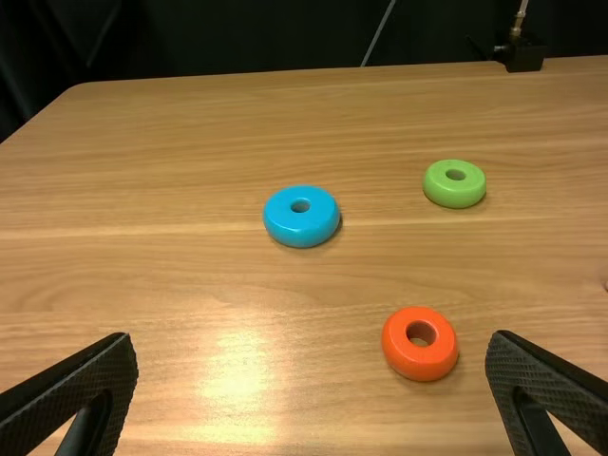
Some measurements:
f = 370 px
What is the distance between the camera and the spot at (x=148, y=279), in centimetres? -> 27.9cm
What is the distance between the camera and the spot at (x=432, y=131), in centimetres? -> 41.3cm
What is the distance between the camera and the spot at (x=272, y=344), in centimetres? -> 23.3cm
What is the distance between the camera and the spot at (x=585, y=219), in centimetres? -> 29.7cm
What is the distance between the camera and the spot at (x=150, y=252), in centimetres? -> 30.0cm
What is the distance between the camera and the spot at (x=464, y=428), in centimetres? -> 19.0cm
